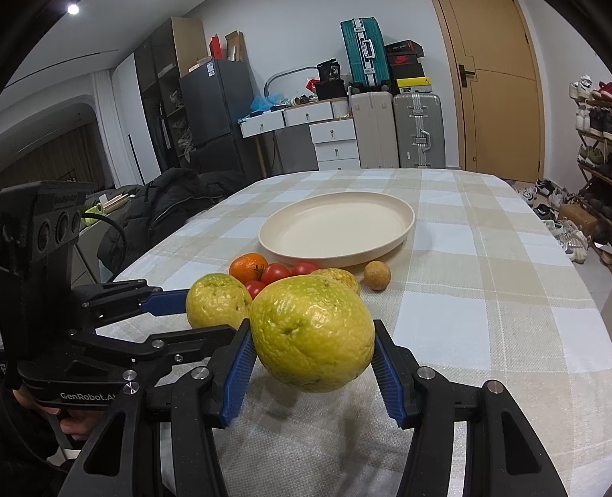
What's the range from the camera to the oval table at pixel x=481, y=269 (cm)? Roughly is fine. ~21 cm
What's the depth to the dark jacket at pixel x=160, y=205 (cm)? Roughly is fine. ~80 cm
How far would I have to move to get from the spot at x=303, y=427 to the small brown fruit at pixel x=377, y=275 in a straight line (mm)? ~141 mm
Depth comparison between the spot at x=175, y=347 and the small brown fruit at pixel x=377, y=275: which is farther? the small brown fruit at pixel x=377, y=275
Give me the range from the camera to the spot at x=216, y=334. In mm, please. ~127 mm
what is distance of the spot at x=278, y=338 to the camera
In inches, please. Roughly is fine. ~4 in
